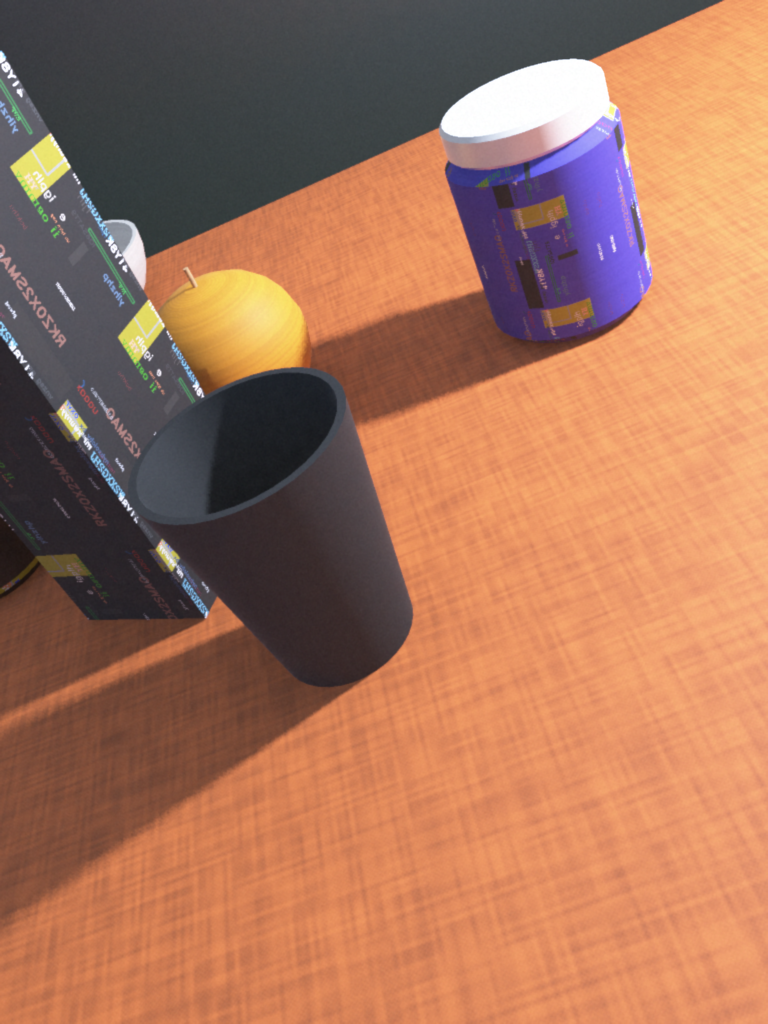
Which is at a greater distance from the camera, point (625, 555) or the jar near (548, 201)?
Answer: jar near (548, 201)
Please determine how far apart point (85, 396) and point (138, 202) are. Use centimetres. Number only.
Answer: 75.6
The cup near (289, 537) — depth in centimetres? Number only.
Answer: 28.2
Which has the larger depth value, point (353, 546) or point (138, 202)?
Answer: point (138, 202)
need distance point (94, 386) to the cup near (289, 537)
Use centimetres. Number only.
Answer: 11.1
What's the camera depth reading for point (94, 386) in centimetres? Number only.
Answer: 34.1
